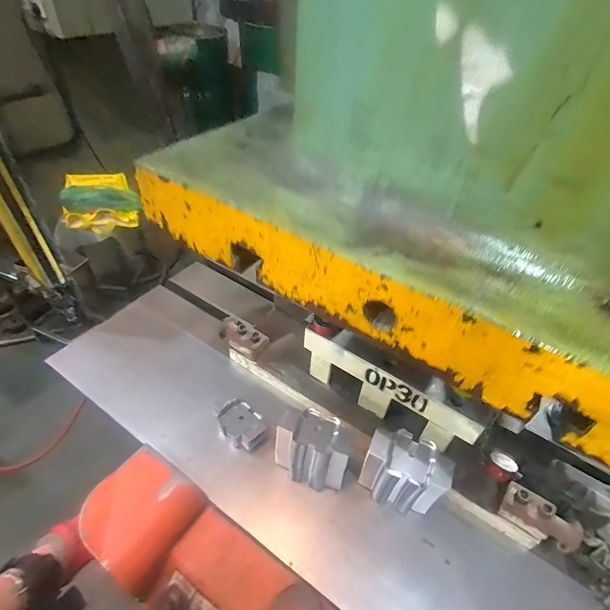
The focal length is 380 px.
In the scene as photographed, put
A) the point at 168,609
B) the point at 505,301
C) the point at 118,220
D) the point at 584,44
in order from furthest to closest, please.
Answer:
the point at 118,220
the point at 168,609
the point at 505,301
the point at 584,44

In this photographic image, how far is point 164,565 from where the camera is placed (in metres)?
0.489

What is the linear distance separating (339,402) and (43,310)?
168.7cm

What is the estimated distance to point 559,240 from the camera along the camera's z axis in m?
0.281

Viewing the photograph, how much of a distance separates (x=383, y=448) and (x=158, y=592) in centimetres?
33.2

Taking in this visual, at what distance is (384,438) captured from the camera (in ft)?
1.591

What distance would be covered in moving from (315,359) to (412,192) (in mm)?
363

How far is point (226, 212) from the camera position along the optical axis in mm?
364

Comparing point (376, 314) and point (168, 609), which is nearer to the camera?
point (376, 314)

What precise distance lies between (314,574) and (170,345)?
1.441 ft

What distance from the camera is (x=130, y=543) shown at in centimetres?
47.8

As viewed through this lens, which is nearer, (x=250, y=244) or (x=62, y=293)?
(x=250, y=244)

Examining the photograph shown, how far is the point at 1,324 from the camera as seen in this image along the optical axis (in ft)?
5.643

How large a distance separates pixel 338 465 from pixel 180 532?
225mm

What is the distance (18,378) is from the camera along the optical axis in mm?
1653

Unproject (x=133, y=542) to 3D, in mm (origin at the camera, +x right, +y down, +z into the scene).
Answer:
(-212, 296, 479)

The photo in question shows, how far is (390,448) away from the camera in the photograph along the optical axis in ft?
1.560

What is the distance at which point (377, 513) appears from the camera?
0.535 m

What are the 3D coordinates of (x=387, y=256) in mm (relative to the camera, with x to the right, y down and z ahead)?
(68, -40, 309)

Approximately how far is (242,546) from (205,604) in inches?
2.80

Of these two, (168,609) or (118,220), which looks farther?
(118,220)

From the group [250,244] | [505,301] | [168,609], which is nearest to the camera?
[505,301]

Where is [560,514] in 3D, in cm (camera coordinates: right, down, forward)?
(36.1, 29.4, 52.3)
